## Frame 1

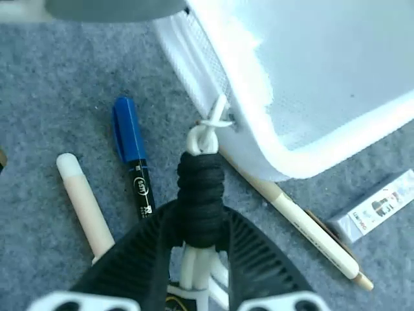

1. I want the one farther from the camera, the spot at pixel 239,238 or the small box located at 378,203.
the small box located at 378,203
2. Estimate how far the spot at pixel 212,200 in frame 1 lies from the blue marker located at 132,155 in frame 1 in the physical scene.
76 millimeters
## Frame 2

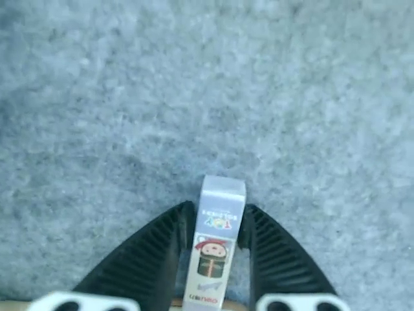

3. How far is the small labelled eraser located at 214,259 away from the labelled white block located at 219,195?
27 millimeters
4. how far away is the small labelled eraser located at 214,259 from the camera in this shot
107 millimeters
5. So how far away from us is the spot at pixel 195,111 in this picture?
105 millimeters
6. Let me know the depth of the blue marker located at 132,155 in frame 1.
169 millimeters
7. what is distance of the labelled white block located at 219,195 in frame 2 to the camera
98 millimeters
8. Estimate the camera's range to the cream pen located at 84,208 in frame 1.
161 millimeters
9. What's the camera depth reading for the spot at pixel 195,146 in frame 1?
114 millimeters
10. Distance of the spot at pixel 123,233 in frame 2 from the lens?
124 millimeters
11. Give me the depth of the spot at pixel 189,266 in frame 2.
110 millimeters
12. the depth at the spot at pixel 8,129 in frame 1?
175 millimeters
